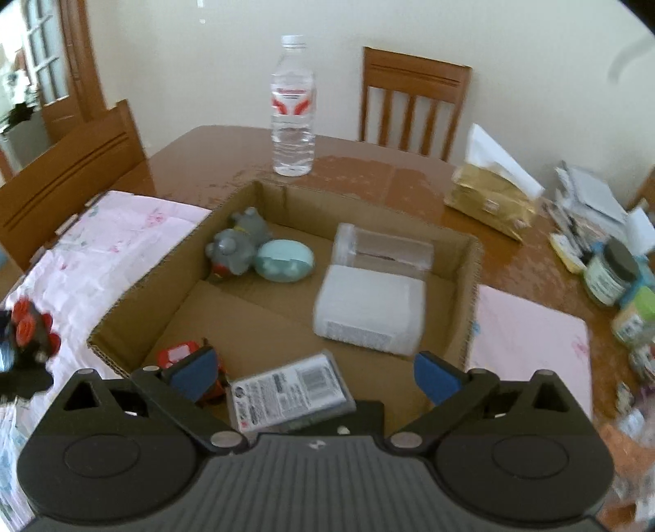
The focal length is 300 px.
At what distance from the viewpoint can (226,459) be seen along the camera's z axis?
49mm

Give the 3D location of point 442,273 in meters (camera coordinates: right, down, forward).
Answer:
(0.132, -0.007, 0.302)

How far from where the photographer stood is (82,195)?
1.505 ft

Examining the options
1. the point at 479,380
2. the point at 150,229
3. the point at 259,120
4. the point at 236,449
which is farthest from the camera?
the point at 259,120

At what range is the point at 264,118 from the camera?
4.030ft

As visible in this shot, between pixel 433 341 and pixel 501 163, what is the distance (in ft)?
0.832

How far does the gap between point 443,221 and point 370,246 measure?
0.183 metres

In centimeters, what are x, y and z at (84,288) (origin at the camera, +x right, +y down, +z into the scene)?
(-29.3, 1.0, 30.2)

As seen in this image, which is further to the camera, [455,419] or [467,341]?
[467,341]

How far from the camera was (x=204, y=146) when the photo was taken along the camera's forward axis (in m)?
0.545

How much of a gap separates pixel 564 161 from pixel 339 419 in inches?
51.10

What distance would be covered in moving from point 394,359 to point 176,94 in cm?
163.3

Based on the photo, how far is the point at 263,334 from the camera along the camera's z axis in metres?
0.259

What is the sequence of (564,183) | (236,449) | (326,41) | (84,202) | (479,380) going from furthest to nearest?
(326,41), (564,183), (84,202), (479,380), (236,449)

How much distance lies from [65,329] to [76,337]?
0.089 feet

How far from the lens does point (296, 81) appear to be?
341mm

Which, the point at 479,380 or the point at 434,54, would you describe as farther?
the point at 434,54

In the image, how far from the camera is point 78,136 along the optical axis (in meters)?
0.409

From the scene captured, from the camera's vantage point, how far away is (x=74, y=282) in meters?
0.308

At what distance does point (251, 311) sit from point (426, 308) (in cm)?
16.5

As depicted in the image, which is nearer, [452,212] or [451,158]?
[452,212]

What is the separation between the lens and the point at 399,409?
212 mm

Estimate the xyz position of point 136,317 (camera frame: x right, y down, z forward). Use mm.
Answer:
(-152, 31, 224)
